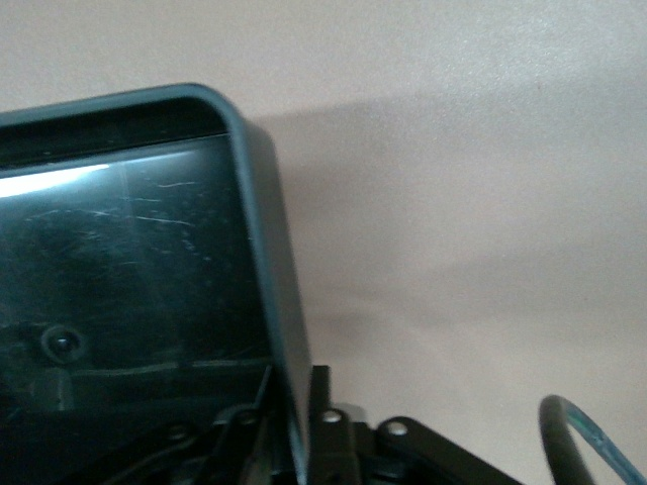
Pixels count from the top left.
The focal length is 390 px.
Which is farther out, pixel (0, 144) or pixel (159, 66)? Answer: pixel (159, 66)
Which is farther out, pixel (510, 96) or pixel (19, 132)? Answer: pixel (510, 96)
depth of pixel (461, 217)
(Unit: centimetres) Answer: 21.2cm
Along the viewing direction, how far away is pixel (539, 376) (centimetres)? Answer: 23.6cm
